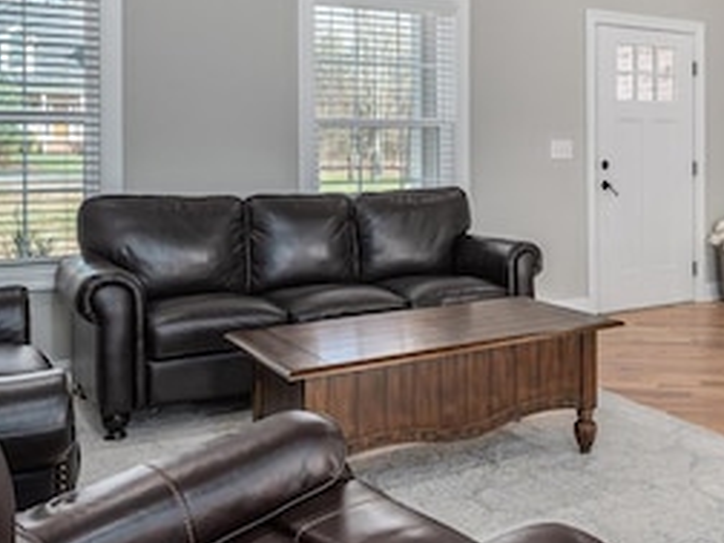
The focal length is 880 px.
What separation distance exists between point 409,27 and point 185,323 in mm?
2349

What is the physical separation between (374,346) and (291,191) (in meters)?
2.18

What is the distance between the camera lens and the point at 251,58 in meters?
4.93

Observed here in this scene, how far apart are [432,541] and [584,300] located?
451cm

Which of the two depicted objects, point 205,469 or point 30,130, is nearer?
point 205,469

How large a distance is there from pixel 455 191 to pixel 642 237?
69.6 inches

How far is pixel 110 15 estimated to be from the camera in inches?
183

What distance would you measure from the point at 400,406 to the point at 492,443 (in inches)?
25.2

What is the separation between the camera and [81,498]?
1.68 meters

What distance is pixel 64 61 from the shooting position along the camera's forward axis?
466cm

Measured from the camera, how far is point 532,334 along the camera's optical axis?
3.17m

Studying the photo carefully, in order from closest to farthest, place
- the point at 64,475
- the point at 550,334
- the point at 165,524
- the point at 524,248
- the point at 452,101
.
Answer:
the point at 165,524, the point at 64,475, the point at 550,334, the point at 524,248, the point at 452,101

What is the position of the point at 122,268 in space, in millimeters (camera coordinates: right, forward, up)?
(-1002, 4269, 37)

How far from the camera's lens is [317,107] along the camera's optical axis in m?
5.11

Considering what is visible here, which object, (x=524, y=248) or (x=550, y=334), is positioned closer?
(x=550, y=334)

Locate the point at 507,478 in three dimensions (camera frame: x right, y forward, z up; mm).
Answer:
(524, 3180, -722)

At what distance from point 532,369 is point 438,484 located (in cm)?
51

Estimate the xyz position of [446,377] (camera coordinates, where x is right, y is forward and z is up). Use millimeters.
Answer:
(308, 3129, -361)

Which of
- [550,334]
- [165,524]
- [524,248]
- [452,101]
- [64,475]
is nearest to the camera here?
[165,524]

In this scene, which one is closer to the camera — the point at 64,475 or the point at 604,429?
the point at 64,475

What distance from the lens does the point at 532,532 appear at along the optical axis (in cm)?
126

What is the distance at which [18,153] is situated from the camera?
467 cm

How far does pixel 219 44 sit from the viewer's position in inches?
192
